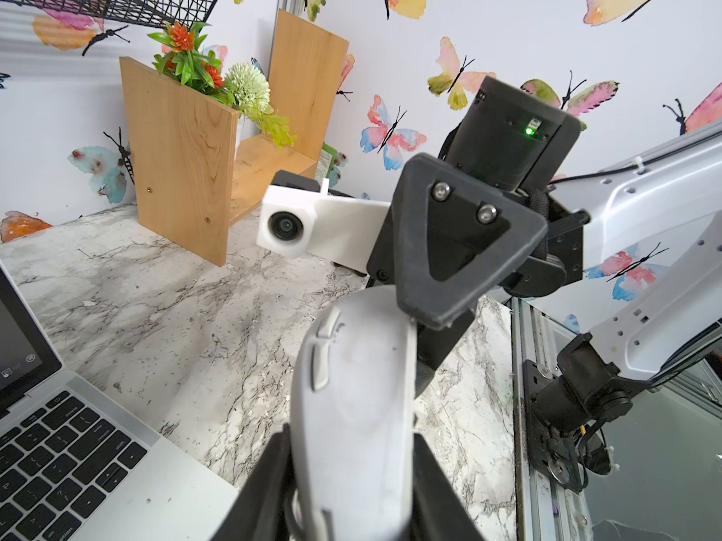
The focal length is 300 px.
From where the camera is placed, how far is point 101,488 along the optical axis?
234 millimetres

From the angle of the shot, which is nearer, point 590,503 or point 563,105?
point 590,503

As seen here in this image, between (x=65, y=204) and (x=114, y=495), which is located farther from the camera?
(x=65, y=204)

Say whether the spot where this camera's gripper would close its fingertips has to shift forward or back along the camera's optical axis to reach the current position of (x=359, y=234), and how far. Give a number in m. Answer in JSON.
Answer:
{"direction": "forward", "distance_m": 0.075}

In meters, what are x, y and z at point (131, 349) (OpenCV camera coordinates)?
(-0.261, 0.084, 0.327)

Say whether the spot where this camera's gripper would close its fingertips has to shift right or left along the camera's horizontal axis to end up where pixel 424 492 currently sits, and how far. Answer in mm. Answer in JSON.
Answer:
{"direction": "right", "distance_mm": 19}

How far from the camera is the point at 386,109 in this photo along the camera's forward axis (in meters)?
0.681

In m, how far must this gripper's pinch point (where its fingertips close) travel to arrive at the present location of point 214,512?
0.244

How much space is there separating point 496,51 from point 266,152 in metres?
0.473

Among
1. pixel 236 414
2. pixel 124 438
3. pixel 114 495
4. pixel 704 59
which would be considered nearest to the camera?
pixel 114 495

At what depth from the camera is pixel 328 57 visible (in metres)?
0.602

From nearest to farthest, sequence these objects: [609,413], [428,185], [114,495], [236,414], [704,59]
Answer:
[428,185] → [114,495] → [236,414] → [609,413] → [704,59]

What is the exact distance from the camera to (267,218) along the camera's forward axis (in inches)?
6.41

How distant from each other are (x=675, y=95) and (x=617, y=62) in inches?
3.95

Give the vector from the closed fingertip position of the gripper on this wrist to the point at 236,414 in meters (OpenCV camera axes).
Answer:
(-0.132, 0.096, 0.228)

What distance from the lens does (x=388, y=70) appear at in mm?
648

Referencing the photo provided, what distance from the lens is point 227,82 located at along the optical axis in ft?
1.305

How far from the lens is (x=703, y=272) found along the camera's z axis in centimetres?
32.0

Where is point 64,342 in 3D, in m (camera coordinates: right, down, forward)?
(-0.318, 0.072, 0.305)

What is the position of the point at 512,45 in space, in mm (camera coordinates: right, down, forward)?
(265, -374, 561)

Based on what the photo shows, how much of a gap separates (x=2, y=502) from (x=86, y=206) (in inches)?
14.87

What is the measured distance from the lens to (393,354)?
3.11 inches

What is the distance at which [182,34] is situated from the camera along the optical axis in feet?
1.067

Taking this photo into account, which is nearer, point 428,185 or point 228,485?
point 428,185

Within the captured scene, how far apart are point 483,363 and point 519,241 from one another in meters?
0.484

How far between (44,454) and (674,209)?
50.5 cm

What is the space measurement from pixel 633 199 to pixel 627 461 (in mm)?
483
